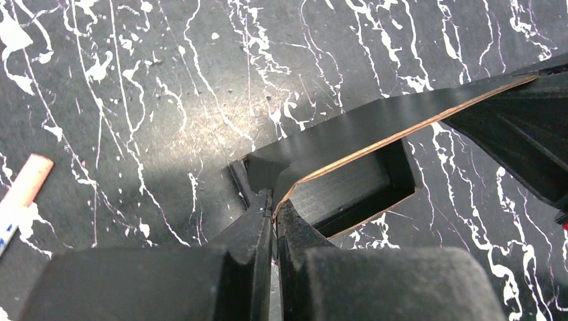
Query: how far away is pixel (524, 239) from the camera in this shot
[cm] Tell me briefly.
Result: The camera depth at pixel (524, 239) is 31.1 centimeters.
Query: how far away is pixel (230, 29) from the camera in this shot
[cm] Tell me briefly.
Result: The camera depth at pixel (230, 29) is 21.6 centimeters.
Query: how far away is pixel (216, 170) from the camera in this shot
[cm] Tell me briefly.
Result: The camera depth at pixel (216, 170) is 21.1 centimeters.
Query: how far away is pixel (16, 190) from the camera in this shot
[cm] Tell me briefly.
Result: The camera depth at pixel (16, 190) is 16.7 centimeters.
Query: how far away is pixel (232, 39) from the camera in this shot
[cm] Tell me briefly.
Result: The camera depth at pixel (232, 39) is 21.6 centimeters.
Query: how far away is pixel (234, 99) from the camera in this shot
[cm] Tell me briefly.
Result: The camera depth at pixel (234, 99) is 21.6 centimeters.
